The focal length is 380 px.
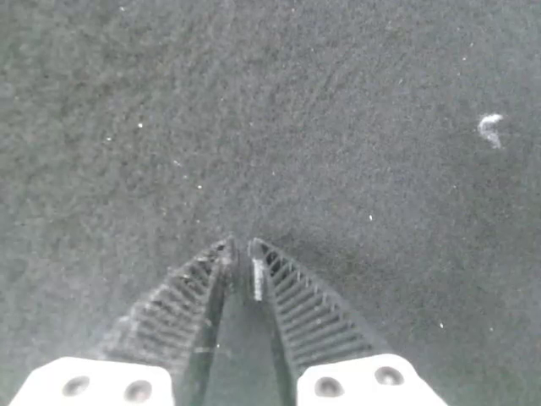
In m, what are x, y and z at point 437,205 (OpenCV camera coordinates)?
(0.062, 0.003, 0.139)

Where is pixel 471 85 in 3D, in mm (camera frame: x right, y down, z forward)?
(75, -41, 141)

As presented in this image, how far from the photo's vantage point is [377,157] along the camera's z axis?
13.7 cm

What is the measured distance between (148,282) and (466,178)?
118mm

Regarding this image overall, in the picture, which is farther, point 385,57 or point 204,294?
point 385,57

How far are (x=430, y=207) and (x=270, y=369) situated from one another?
8.0cm

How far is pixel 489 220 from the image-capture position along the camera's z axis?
140 mm

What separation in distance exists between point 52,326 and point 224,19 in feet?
0.388

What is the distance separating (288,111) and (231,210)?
4.0 centimetres

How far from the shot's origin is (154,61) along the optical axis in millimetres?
131

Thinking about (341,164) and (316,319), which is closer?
(316,319)

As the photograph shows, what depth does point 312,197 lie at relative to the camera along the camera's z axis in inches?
5.32

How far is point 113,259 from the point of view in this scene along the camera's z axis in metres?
0.129

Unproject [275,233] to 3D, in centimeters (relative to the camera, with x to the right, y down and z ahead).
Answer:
(0.3, 1.2, 13.4)

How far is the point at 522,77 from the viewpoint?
143 mm

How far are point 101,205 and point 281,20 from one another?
8.9 cm

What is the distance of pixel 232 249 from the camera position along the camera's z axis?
0.402 feet

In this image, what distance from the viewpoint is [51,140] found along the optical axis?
128 mm

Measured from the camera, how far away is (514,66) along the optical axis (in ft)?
0.468

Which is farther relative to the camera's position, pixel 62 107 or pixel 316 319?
pixel 62 107
